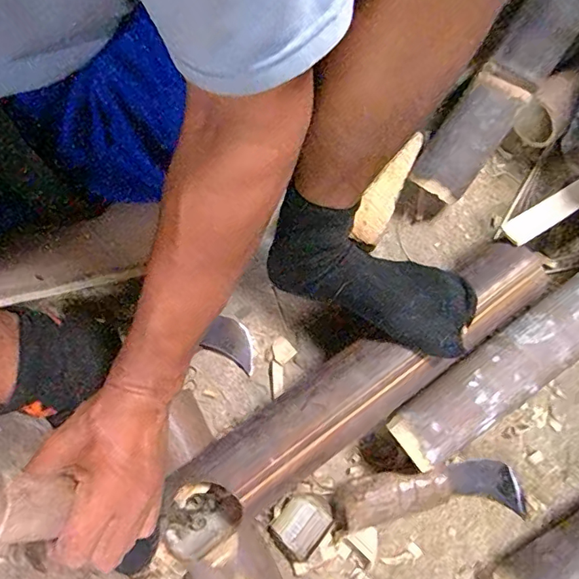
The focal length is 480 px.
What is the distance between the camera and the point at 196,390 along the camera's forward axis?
56.6 centimetres

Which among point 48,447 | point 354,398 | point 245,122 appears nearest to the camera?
point 245,122

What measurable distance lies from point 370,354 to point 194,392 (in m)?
0.22

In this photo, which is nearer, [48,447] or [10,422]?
[48,447]

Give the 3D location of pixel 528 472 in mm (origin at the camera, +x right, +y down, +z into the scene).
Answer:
(262, 201, 530)

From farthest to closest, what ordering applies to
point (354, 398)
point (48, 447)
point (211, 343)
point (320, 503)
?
1. point (211, 343)
2. point (320, 503)
3. point (354, 398)
4. point (48, 447)

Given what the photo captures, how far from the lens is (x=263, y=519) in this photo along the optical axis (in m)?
0.53

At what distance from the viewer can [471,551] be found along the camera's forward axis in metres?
0.51

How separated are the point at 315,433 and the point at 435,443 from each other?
121 millimetres

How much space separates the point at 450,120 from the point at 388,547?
47.4cm

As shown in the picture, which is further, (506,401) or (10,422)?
(10,422)

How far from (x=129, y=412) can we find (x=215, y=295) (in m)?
0.11

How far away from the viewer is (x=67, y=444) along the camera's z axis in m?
0.35

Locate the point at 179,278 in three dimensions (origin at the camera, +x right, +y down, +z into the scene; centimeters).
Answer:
(-7.7, -0.8, 33.9)

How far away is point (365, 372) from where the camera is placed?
1.556 ft

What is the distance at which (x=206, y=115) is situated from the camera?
29.9 centimetres

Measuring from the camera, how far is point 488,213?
1.993 feet

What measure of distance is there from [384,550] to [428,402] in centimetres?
17.1

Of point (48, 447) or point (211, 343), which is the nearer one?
point (48, 447)

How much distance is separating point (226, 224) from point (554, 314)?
1.179 ft

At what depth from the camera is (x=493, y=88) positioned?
52.8cm

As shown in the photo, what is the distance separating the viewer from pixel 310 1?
0.23 meters

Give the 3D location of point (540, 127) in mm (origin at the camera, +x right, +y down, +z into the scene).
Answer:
(306, -197, 588)
